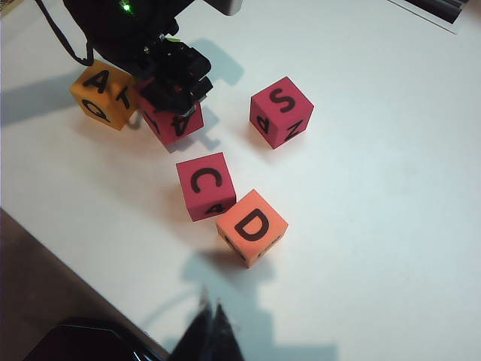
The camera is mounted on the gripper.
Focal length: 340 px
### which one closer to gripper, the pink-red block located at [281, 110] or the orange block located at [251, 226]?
The orange block.

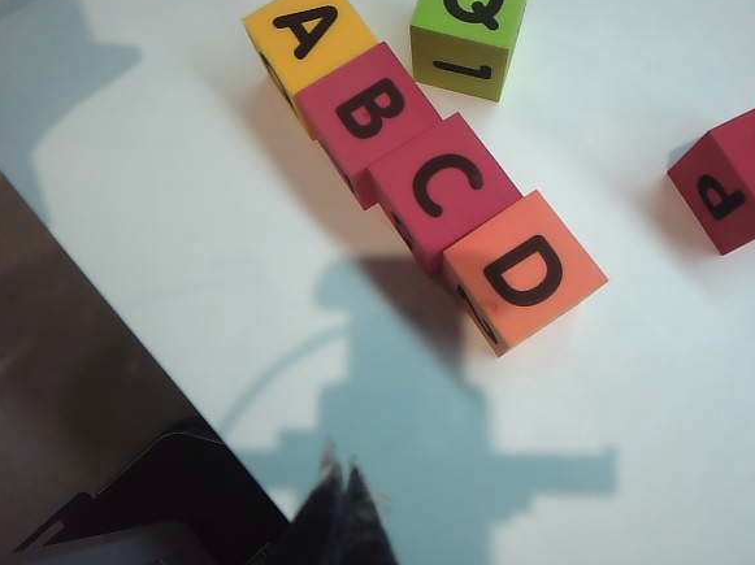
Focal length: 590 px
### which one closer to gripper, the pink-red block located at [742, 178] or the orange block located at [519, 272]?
The orange block.

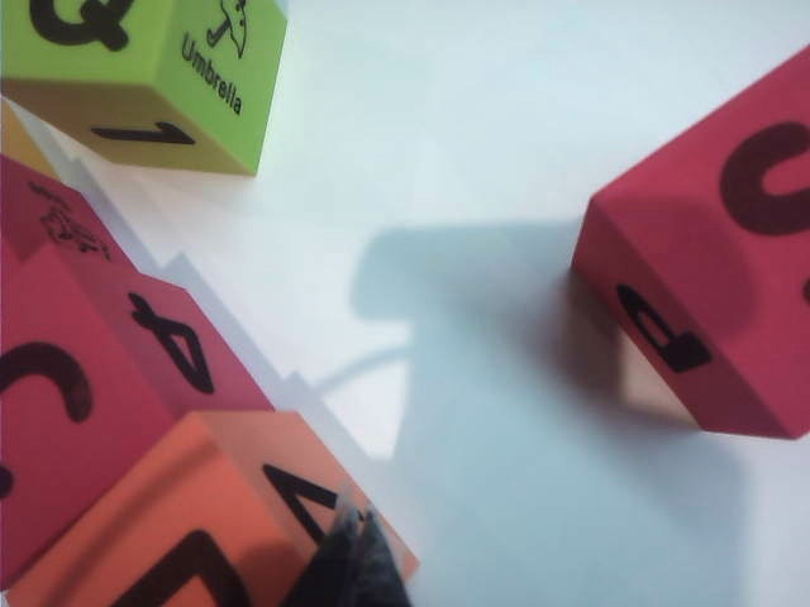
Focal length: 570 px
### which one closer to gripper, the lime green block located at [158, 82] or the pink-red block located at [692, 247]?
The pink-red block.

